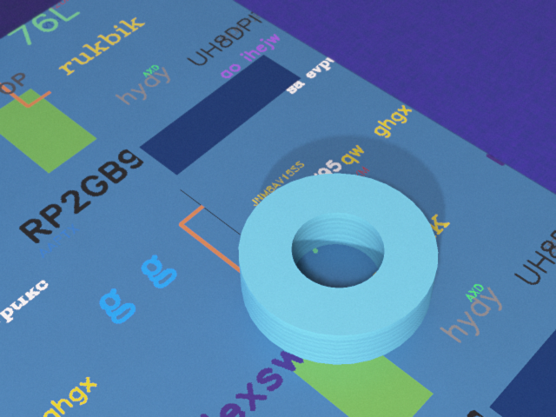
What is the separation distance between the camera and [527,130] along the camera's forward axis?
1531 mm

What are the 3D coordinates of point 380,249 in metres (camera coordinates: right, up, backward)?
(0.036, -0.015, -0.331)

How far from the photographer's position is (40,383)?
1.032 feet

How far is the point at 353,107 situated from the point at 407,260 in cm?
9.4

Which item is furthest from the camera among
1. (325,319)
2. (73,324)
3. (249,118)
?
(249,118)

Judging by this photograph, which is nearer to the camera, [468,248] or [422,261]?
[422,261]

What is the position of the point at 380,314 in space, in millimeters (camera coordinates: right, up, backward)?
(34, -34, -306)

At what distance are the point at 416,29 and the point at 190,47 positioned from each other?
1.329 metres

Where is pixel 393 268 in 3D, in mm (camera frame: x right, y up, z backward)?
(39, -20, -317)

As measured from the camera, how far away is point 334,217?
13.19 inches

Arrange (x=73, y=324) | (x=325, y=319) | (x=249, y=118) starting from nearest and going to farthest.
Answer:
(x=325, y=319) < (x=73, y=324) < (x=249, y=118)

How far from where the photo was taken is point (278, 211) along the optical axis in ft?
1.095

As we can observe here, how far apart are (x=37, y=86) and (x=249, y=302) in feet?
0.494

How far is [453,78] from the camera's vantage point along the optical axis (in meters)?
1.610

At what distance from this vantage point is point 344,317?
306 millimetres

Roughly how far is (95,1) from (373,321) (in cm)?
22.1

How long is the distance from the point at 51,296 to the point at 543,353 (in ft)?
0.567

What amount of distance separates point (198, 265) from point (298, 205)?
0.043 meters

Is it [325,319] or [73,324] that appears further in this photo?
[73,324]

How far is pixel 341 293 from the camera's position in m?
0.312

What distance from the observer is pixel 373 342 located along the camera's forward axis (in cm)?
30.9

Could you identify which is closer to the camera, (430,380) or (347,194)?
(430,380)

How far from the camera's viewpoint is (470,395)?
1.013 feet
